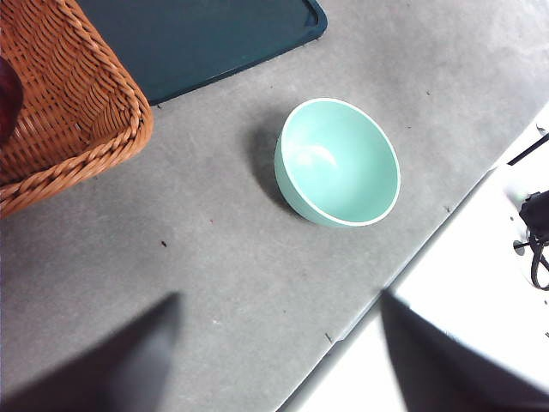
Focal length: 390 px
jaw tip to the basket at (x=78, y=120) distance:
24.9cm
TCP lateral offset to the bowl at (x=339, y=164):
right: 5.9cm
range to the bowl:
39.9cm
